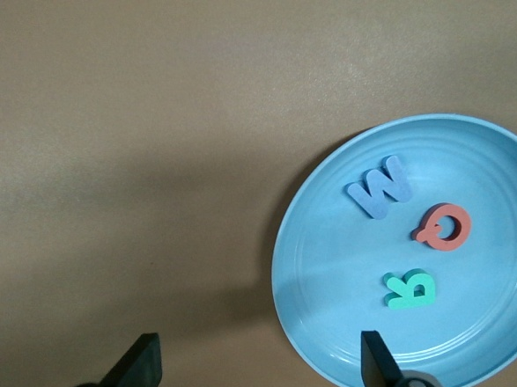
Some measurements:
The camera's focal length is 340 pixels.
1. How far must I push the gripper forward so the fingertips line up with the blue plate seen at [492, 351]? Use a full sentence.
The approach depth from the fingertips to the blue plate is about 7.3 centimeters.
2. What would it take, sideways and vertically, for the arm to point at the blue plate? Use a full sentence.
Before approaching the blue plate, the arm must first move 16.2 centimeters to the right and 4.9 centimeters down.
